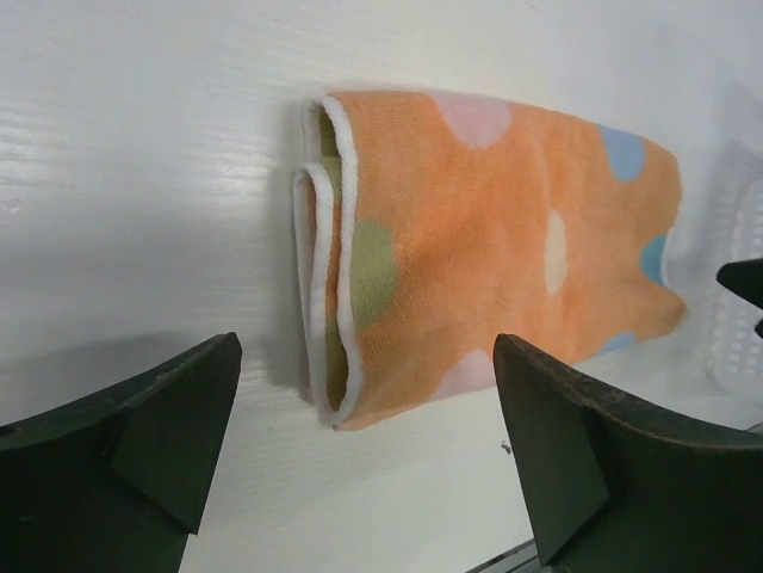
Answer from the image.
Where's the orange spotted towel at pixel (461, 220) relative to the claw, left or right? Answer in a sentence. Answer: Pretty sure it's right.
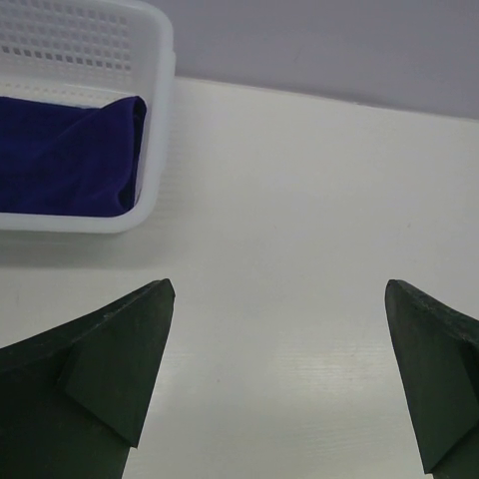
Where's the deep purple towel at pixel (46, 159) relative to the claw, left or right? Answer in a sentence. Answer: Pretty sure it's left.
